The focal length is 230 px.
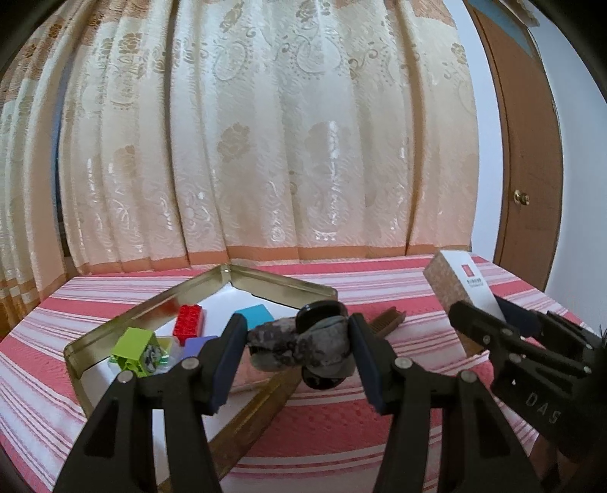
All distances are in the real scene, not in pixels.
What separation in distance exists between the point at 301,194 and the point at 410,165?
258 millimetres

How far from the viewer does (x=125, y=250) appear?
0.440m

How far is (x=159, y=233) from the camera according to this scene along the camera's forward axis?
434mm

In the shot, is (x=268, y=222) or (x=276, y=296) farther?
(x=268, y=222)

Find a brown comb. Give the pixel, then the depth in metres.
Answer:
[387,319], 0.277 metres

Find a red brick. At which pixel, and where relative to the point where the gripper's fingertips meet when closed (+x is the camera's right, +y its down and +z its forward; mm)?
(189, 319), offset (-132, 40, 125)

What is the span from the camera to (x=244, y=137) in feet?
1.299

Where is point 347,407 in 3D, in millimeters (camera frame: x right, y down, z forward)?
(45, 132, 173)

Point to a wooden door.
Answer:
(527, 171)

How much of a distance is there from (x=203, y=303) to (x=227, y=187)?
25.0 cm

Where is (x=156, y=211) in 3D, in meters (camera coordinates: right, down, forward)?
(-0.292, -0.100, 0.412)

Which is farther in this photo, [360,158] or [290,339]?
[360,158]

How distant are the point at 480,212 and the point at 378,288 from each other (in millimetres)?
555

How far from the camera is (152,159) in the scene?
36.5 cm

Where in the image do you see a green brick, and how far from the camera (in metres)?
(135, 351), 0.149 metres

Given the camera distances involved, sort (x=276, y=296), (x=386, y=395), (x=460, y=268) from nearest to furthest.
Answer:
(x=386, y=395), (x=460, y=268), (x=276, y=296)

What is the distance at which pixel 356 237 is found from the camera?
50.6cm

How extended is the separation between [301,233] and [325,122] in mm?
241

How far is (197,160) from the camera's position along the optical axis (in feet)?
1.264

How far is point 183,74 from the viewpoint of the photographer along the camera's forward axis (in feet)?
0.982

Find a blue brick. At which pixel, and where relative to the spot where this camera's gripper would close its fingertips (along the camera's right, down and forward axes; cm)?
(253, 314), offset (-5.0, 2.9, 12.8)

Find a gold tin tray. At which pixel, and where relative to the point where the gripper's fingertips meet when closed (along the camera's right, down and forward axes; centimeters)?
(281, 283), offset (-2.2, -0.1, 19.3)

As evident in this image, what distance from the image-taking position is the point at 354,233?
0.500 metres
